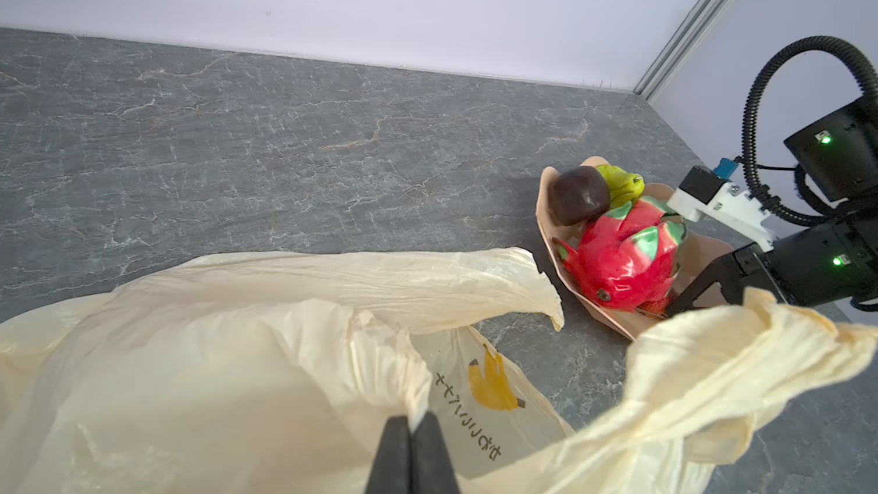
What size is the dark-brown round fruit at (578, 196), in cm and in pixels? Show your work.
True span ≈ 5.5 cm
Edge pixels: (568, 170), (588, 219)
Span in pixels = √((588 - 568)² + (219 - 170)²) = 53 px
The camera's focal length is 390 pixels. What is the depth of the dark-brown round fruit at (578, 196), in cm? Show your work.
Depth = focal length · true span / span in pixels = 390 · 5.5 / 53 = 40.5 cm
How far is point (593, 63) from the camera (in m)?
0.79
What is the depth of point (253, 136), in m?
0.47
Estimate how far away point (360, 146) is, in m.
0.51
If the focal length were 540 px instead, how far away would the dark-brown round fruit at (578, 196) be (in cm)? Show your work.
Depth = focal length · true span / span in pixels = 540 · 5.5 / 53 = 56.0 cm
